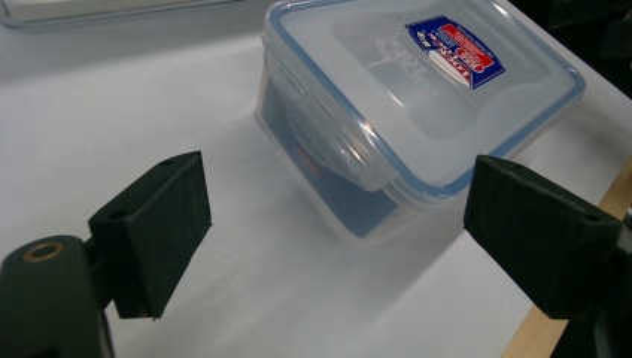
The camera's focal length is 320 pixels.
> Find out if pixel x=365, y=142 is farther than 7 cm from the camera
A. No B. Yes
B
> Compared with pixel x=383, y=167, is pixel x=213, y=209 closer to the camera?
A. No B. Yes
A
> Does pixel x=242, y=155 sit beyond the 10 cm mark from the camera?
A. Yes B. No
A
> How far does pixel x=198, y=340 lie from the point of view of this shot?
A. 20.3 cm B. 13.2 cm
B
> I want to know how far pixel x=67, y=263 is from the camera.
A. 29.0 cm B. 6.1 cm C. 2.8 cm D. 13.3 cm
B
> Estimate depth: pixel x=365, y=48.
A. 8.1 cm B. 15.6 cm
B
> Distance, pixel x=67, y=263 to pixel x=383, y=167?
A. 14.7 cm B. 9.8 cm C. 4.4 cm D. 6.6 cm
B
